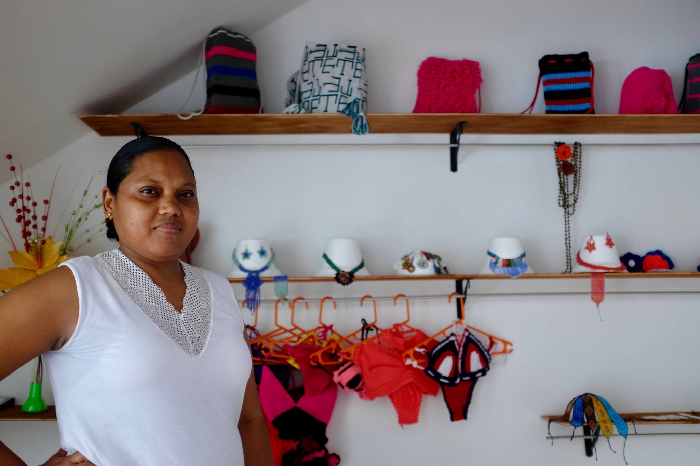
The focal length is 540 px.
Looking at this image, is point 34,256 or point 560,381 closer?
point 34,256

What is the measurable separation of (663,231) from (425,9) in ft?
5.37

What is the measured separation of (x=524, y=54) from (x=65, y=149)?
2.28 m

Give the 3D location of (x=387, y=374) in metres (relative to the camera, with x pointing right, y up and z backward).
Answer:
(0.16, -0.61, -2.32)

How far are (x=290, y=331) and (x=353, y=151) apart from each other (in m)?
0.92

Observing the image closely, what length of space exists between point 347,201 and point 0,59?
1.49 metres

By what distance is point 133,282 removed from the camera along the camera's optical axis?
1.04m

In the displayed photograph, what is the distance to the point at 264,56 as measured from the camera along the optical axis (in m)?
2.65

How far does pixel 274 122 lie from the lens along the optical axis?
239 centimetres

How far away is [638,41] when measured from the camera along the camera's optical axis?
2764 mm

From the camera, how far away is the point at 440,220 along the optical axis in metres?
2.64

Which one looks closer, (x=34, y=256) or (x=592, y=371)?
(x=34, y=256)

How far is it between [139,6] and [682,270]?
2.69 meters

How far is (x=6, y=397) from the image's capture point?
2412 mm

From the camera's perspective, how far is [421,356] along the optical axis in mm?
2385

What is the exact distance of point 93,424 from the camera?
0.92 metres

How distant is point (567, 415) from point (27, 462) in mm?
2434

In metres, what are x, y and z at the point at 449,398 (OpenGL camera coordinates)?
(0.45, -0.75, -2.43)

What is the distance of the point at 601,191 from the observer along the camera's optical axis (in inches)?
106

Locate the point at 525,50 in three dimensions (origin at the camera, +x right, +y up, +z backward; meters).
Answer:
(0.89, 0.93, -2.73)
